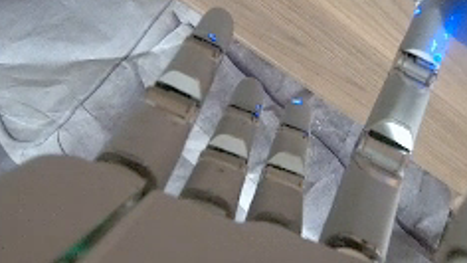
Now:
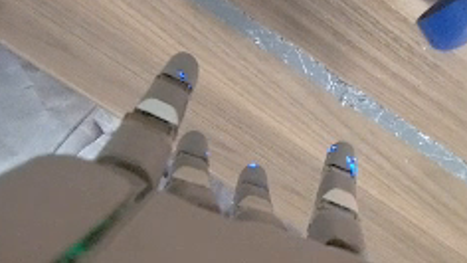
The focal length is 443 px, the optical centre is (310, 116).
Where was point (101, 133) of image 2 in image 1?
[179, 24]
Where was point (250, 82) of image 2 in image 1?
out of view
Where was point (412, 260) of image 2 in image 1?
[456, 148]
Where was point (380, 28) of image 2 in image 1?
out of view
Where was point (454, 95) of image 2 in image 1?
out of view
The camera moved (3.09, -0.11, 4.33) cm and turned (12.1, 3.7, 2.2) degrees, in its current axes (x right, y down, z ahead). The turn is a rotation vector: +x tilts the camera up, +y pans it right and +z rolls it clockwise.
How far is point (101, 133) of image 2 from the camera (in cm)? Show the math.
Match in image 1: (179, 24)
Lens distortion: small, but non-square pixels can throw off triangulation
Depth by eye: about 44.6 cm
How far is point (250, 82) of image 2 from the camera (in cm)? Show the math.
Match in image 1: out of view, so can't triangulate
Depth by eye: about 29.6 cm
